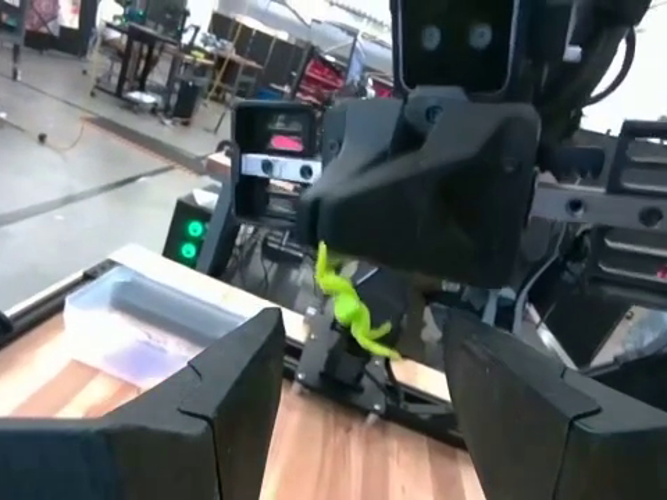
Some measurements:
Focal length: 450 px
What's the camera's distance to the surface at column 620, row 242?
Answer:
0.152 meters.
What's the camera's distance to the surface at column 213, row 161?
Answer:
1.584 meters.
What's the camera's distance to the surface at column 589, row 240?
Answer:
0.158 meters.
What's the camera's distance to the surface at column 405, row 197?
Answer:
0.117 meters.
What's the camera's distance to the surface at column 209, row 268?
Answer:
1.957 meters.
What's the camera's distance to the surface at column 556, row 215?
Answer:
0.150 meters.
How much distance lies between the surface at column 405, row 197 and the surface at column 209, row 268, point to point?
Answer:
1.927 meters.
